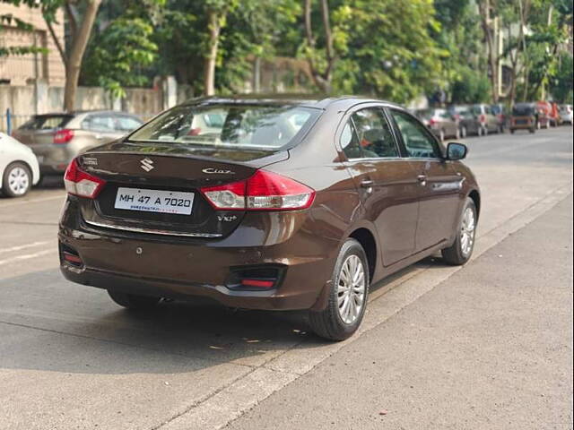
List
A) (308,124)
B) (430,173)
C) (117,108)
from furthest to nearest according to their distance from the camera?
(117,108)
(430,173)
(308,124)

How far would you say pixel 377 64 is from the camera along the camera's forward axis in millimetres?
34031

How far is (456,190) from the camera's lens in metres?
7.28

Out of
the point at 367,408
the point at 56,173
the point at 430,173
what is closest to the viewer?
the point at 367,408

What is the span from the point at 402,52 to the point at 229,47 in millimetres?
9511

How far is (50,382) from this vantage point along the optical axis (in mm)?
4316

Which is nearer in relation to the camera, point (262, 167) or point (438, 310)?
point (262, 167)

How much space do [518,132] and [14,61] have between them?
28905mm

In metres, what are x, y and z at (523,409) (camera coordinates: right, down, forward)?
(1.26, 1.04, 4.24)

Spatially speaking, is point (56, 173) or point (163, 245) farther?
point (56, 173)

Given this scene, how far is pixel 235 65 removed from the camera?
90.6 ft

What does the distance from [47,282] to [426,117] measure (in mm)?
28095

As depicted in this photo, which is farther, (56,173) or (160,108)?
(160,108)

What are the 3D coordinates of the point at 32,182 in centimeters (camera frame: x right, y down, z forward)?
(-440, -57, 1377)

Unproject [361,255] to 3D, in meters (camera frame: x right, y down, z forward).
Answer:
(0.50, 0.27, 5.35)

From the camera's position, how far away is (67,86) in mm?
18125

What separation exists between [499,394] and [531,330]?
1422 mm

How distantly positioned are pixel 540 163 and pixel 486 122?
19655mm

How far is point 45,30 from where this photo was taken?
27562 millimetres

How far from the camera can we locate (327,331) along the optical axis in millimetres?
5074

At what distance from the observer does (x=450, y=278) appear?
7246 millimetres

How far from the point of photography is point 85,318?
18.4 ft

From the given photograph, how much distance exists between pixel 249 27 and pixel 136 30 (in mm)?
5488
